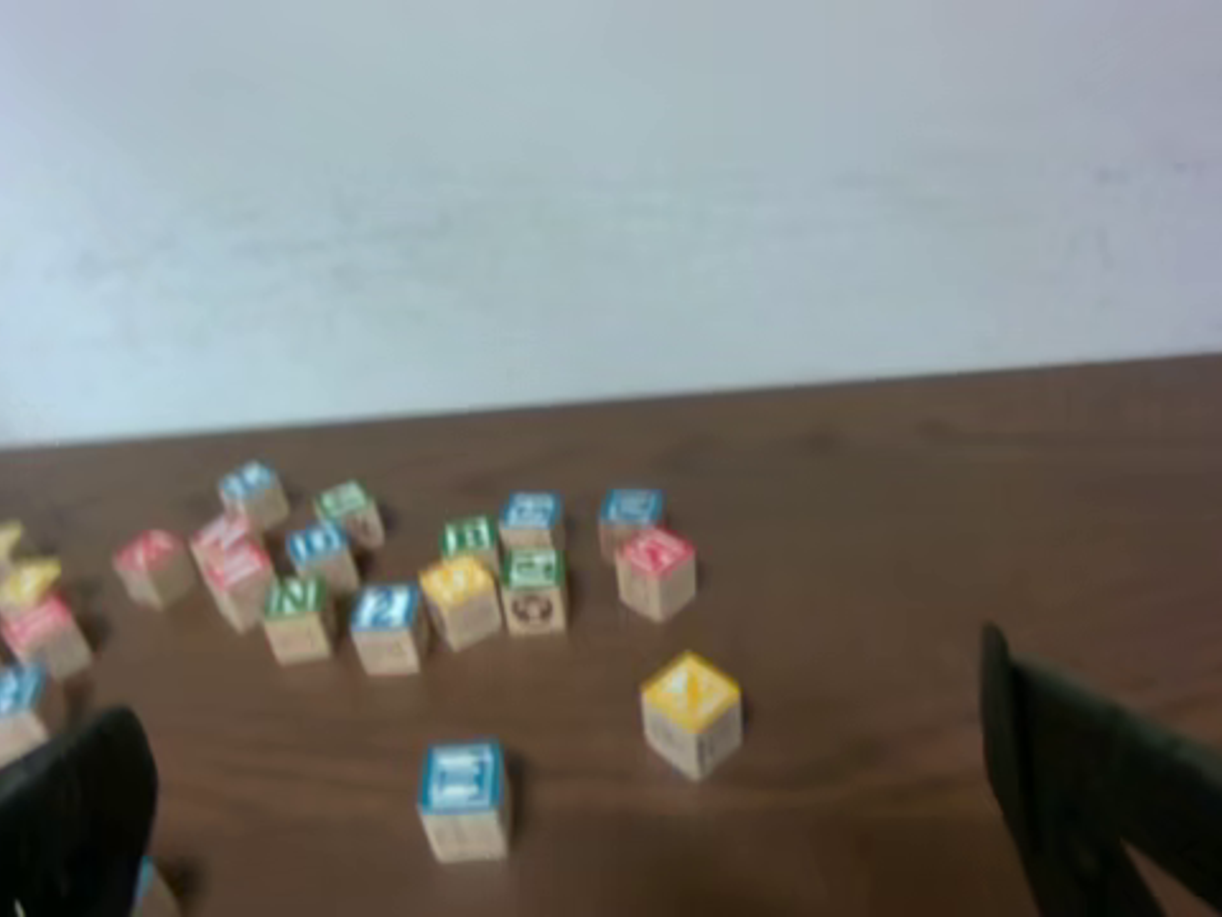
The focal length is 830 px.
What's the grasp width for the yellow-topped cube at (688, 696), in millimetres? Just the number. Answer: 44
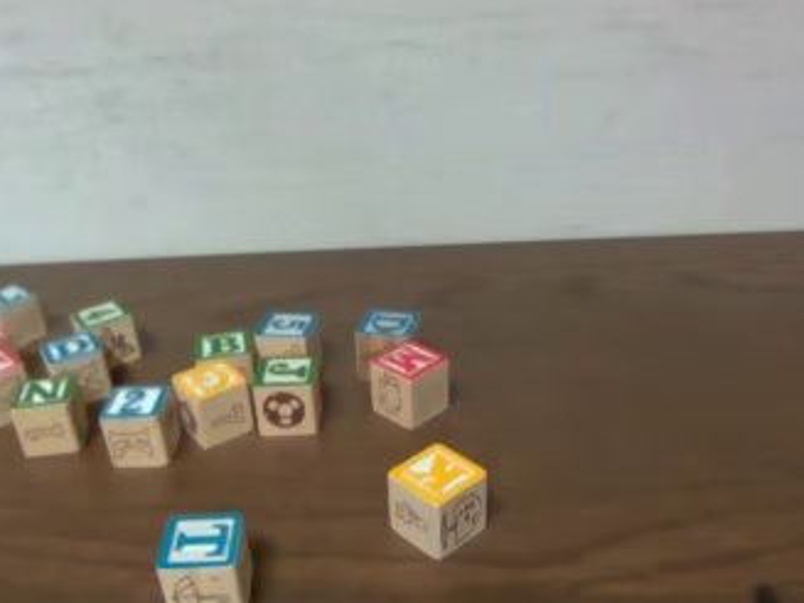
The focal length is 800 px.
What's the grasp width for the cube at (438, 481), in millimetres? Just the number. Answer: 44
